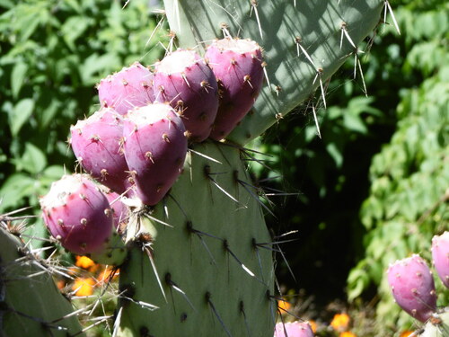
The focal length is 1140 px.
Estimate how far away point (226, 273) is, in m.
0.719
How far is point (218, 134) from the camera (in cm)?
71.5
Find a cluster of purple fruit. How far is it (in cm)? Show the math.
Pixel: (148, 135)
Opposite edges: (49, 230), (252, 41)
Size in the image = sqrt((252 - 49)^2 + (230 - 41)^2) = 277 px
True size ≈ 16.0 cm
Distance = focal length * true size / size in the image = 1140 * 16.0 / 277 = 65.8 cm
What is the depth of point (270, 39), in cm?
75.9
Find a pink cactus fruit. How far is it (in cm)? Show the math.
Pixel: (234, 80)
Opposite edges: (224, 137), (239, 39)
Size in the image = sqrt((239 - 224)^2 + (137 - 39)^2) = 99 px
True size ≈ 6.0 cm
Distance = focal length * true size / size in the image = 1140 * 6.0 / 99 = 69.1 cm
